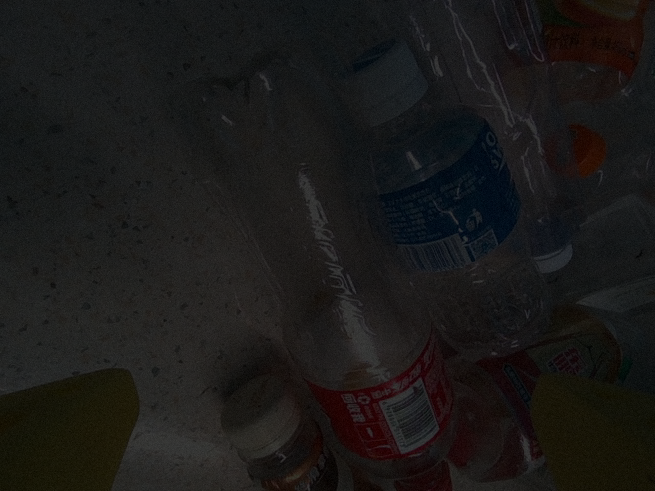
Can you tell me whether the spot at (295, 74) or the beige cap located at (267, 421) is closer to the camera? The spot at (295, 74).
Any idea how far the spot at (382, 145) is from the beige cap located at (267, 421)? ~11.7 centimetres.
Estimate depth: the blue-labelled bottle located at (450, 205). ~15.2 centimetres.
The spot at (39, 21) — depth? ~12.0 centimetres.
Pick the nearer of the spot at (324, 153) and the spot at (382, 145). The spot at (324, 153).
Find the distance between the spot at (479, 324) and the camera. ~19.6 centimetres.
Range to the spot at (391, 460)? ~17.1 centimetres.
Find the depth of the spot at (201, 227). ~16.0 centimetres.
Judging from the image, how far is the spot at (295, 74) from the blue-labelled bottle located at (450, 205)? ~7.5 centimetres.
